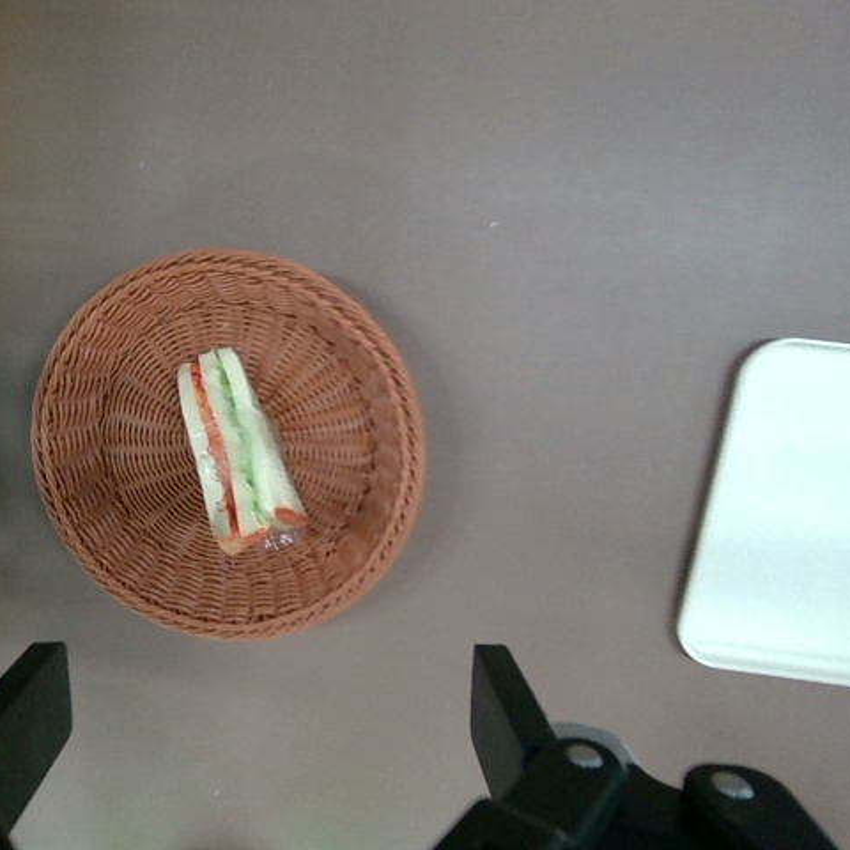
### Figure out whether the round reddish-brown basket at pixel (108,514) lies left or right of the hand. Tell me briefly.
The round reddish-brown basket at pixel (108,514)? left.

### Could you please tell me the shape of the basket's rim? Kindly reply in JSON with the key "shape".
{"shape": "round"}

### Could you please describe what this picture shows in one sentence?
A wrapped sandwich lies in a round reddish-brown woven basket on a grey surface, with a white tray-like object with rounded corners to the right and black gripper parts along the bottom edge.

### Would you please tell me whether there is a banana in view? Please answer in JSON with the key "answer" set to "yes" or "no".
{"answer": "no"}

